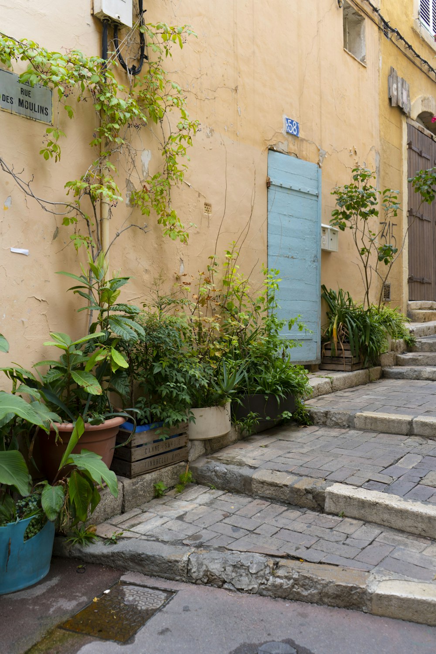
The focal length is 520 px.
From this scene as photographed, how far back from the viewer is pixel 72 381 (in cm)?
337

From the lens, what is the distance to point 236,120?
17.1 ft

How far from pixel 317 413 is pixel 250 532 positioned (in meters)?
1.99

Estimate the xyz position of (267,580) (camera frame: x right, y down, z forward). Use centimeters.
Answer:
(25, 128, 261)

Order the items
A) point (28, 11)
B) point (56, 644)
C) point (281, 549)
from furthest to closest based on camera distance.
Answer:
1. point (28, 11)
2. point (281, 549)
3. point (56, 644)

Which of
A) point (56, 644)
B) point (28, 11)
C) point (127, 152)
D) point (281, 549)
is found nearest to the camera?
point (56, 644)

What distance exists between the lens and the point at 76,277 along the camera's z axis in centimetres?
354

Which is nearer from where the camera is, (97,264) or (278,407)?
(97,264)

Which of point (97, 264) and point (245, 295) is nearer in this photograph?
point (97, 264)

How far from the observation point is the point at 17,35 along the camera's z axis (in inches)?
132

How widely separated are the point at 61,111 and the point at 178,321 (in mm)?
1711

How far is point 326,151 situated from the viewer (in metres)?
6.61

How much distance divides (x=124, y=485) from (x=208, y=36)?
4120mm

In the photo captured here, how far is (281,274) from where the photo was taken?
573 centimetres

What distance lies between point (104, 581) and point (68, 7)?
12.3 feet

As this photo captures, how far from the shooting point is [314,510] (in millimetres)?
3320

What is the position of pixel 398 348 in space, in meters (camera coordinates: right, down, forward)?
(2.43, 0.29, 6.95)

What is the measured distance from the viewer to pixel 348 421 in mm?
4684

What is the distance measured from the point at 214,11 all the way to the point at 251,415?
12.6ft

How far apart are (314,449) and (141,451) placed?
1419mm

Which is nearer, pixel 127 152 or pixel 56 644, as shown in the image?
pixel 56 644

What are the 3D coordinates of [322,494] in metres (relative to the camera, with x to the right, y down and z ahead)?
(0.66, 1.06, 3.28)

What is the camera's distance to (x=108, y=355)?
10.9ft
